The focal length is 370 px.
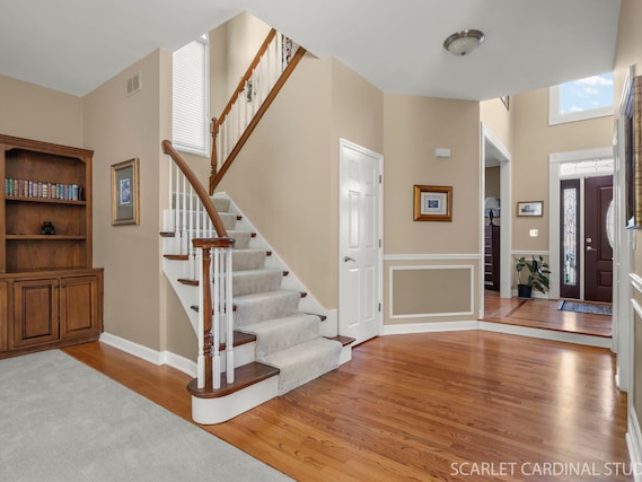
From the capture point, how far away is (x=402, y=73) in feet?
13.0

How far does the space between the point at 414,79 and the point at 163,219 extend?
3.07m

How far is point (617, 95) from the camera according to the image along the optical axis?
303cm

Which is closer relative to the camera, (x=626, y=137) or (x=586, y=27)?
(x=626, y=137)

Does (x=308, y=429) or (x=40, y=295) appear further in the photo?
(x=40, y=295)

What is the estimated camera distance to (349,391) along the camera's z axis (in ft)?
9.16

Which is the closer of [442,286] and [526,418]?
[526,418]

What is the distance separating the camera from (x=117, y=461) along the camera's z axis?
191cm

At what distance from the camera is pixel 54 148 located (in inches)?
158

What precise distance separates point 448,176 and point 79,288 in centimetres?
452

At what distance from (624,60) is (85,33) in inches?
167

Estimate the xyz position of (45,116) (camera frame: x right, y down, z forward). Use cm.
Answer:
(-309, -139, 411)

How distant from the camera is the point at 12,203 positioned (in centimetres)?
399

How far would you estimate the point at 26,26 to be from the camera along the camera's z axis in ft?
9.99

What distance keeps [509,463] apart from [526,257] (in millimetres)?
5630

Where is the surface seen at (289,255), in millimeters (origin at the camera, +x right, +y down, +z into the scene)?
(-331, 154, 3838)

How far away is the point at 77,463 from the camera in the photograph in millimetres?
1892

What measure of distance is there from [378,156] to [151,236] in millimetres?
2614

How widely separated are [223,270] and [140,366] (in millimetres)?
1533

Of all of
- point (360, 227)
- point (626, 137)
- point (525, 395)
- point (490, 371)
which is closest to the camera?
point (626, 137)

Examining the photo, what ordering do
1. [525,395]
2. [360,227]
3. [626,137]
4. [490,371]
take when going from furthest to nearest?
1. [360,227]
2. [490,371]
3. [525,395]
4. [626,137]

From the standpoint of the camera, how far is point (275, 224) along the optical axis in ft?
12.9

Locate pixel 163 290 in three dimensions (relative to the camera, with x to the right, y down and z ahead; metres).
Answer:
(-1.46, 0.46, 3.39)
